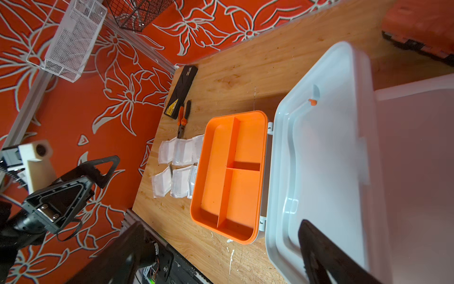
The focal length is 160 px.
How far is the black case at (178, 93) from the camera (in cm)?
72.0
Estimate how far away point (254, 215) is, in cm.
27.7
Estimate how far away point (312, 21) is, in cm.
44.6
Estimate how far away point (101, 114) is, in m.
0.689
